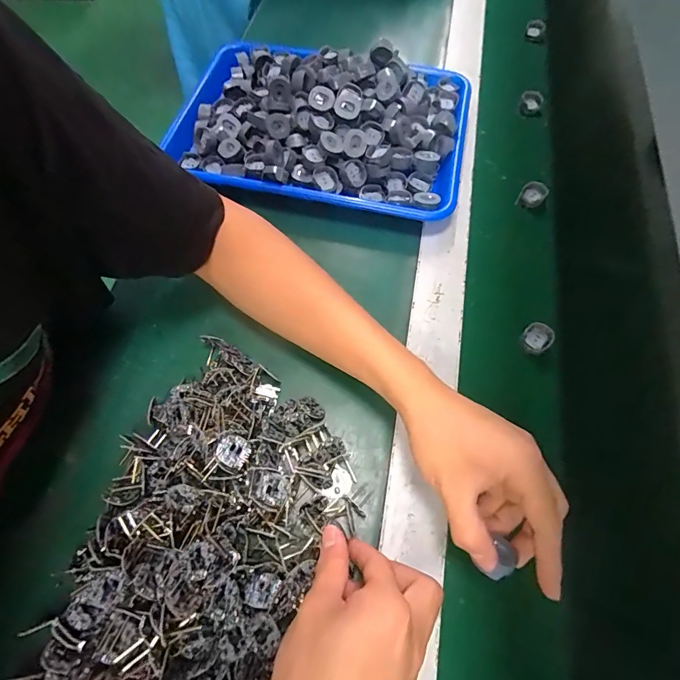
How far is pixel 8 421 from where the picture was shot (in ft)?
0.88

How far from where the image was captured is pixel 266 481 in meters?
0.30

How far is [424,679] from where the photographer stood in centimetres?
27.4

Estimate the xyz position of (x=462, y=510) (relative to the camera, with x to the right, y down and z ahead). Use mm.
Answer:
(78, 109, 262)

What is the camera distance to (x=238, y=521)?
0.30m

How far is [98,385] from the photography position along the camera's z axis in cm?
36.1

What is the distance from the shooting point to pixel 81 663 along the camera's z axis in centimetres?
26.2

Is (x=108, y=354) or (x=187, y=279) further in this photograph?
(x=187, y=279)

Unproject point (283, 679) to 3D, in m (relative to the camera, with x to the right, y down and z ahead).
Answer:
(-0.028, 0.167, 0.200)

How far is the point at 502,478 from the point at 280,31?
0.82m

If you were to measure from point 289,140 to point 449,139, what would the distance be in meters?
0.18

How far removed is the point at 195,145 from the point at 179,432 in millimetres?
336

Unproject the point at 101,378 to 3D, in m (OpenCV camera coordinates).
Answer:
(-0.213, 0.034, 0.364)

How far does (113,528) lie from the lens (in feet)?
0.97

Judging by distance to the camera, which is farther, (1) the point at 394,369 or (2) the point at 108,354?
(2) the point at 108,354

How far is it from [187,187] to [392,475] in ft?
0.90

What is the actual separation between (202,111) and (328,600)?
0.52 m

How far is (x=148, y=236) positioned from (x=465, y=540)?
29.7cm

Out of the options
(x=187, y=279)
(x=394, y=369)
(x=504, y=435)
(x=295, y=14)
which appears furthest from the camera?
(x=295, y=14)

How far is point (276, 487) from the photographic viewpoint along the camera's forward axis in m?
0.31

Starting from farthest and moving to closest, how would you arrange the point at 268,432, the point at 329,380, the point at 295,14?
the point at 295,14 > the point at 329,380 > the point at 268,432

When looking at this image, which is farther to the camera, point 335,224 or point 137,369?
point 335,224

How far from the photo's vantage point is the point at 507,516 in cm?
29.2
